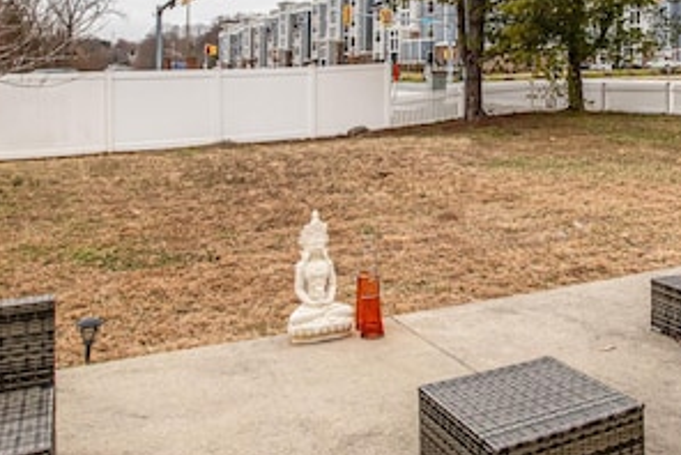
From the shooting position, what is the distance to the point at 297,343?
513 centimetres

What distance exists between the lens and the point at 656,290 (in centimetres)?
477

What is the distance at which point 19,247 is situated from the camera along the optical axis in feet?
29.1

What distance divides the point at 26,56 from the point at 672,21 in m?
16.4

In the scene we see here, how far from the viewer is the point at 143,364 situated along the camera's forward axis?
505cm

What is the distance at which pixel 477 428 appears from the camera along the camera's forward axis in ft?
9.55

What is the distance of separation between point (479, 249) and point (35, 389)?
4.78m

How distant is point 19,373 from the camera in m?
3.73

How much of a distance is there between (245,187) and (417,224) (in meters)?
3.68

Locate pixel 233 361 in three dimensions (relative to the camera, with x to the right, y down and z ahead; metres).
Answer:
(-0.60, 0.78, 4.95)

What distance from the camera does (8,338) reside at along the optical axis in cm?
369

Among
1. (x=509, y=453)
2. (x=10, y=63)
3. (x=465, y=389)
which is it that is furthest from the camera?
(x=10, y=63)

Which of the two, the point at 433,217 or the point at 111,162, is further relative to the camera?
the point at 111,162

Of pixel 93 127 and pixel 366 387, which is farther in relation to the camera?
pixel 93 127

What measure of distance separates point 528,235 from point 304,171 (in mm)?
5459

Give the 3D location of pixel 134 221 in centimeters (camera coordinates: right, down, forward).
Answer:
(-237, -12, 992)

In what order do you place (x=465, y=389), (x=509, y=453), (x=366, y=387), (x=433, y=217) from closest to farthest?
(x=509, y=453)
(x=465, y=389)
(x=366, y=387)
(x=433, y=217)

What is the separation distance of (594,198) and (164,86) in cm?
1063

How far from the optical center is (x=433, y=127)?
19.3m

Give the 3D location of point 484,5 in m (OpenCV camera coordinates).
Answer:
(3.48, -5.43, 18.18)

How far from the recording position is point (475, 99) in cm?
1969

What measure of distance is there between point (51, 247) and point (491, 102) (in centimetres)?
1549

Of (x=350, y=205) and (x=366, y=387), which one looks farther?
(x=350, y=205)
